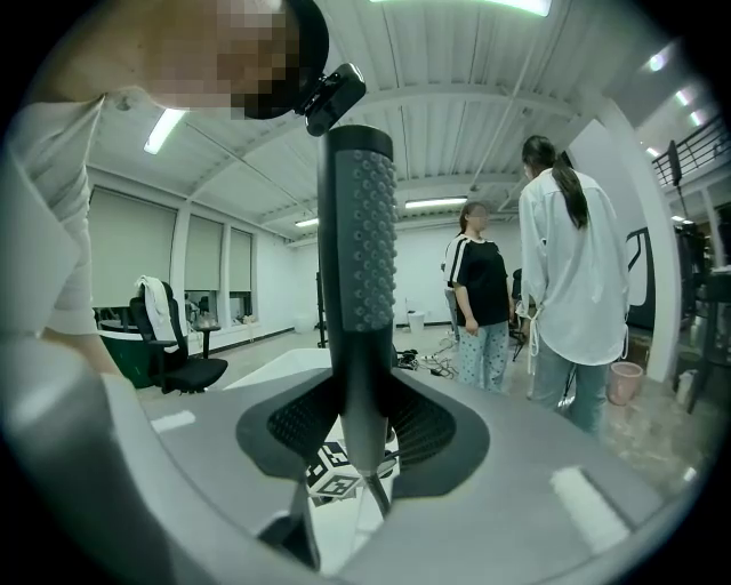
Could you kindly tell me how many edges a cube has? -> A cube has 12 edges.
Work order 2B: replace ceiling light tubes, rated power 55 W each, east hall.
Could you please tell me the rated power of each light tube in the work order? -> Each light tube is rated at 55 W.
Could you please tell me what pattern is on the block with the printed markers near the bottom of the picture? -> Black and white square markers
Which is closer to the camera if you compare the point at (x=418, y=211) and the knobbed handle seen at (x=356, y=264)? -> The knobbed handle seen at (x=356, y=264) is closer.
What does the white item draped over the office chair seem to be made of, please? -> Fabric
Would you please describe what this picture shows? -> A fisheye view of a bright indoor workspace shows a dark gripper device in front, a person leaning in close at the left, and other people standing in the background.
